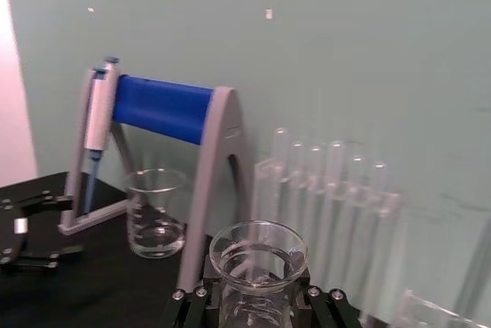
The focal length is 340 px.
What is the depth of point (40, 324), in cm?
39.6
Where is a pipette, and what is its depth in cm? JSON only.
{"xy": [103, 95], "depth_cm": 49.2}
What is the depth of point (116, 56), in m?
0.66
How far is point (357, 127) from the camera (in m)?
0.39
